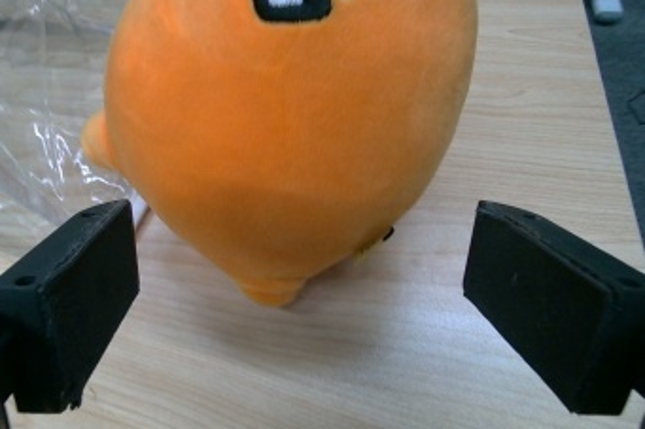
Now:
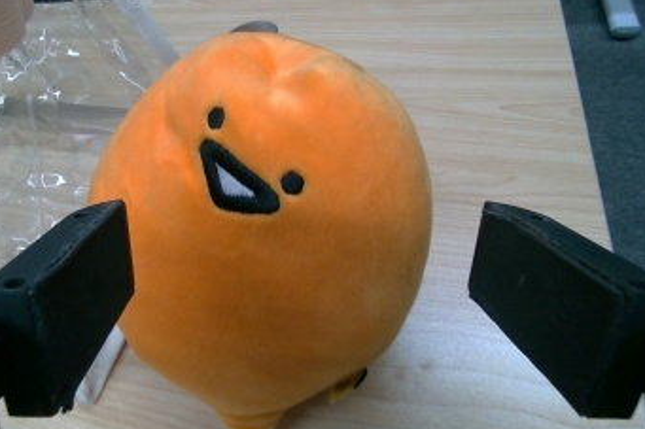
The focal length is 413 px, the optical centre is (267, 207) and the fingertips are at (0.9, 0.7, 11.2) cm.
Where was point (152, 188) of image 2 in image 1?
[189, 10]
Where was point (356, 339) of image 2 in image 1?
[398, 167]
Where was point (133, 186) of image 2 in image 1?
[167, 13]
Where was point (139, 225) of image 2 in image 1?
[173, 53]
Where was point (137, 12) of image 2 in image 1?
out of view
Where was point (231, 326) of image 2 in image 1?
[269, 153]
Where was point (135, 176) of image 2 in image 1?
[169, 3]
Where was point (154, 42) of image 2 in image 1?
out of view
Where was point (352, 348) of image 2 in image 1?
[393, 177]
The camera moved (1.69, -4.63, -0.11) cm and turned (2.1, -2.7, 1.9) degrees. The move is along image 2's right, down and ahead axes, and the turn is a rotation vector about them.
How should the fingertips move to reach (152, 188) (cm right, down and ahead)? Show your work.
Match in image 1: (189, 10)
Lens distortion: small
Corrected for the turn = (189, 10) rotated by (-2.1, 2.7, -1.9) degrees = (204, 32)
Shift in y = 32 - 188 = -156 px
Pixels from centre = 32 - 207 = -175 px
Depth = (focal length × move down - pixels from centre × move ahead) / shift = (413 × (-4.63) - (-175) × (-0.11)) / (-156) = (-1912.19 - 19.25) / (-156) = -1931.44 / (-156) = 12.4 cm
Right of the camera = (x - centre x) × depth / focal length = (152 - 267) × 12.4 / 413 = -3.5 cm
Down from the camera = (y - centre y) × depth / focal length = (188 - 207) × 12.4 / 413 = -0.6 cm
From the fingertips = (right, down, depth) - fingertips = (-3.5, -0.6, 12.4) - (0.9, 0.7, 11.2) = (-4.4, -1.3, 1.2) cm
Between the fingers? no
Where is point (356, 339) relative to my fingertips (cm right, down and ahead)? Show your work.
Match in image 1: (398, 167)
Lens distortion: small
Corrected for the turn = (398, 167) rotated by (-2.1, 2.7, -1.9) degrees = (418, 177)
Shift in y = 177 - 339 = -162 px
Pixels from centre = 177 - 207 = -30 px
Depth = (focal length × move down - pixels from centre × move ahead) / shift = (413 × (-4.63) - (-30) × (-0.11)) / (-162) = (-1912.19 - 3.3) / (-162) = -1915.49 / (-162) = 11.8 cm
Right of the camera = (x - centre x) × depth / focal length = (356 - 267) × 11.8 / 413 = 2.5 cm
Down from the camera = (y - centre y) × depth / focal length = (339 - 207) × 11.8 / 413 = 3.8 cm
From the fingertips = (right, down, depth) - fingertips = (2.5, 3.8, 11.8) - (0.9, 0.7, 11.2) = (1.6, 3.1, 0.6) cm
Between the fingers? no
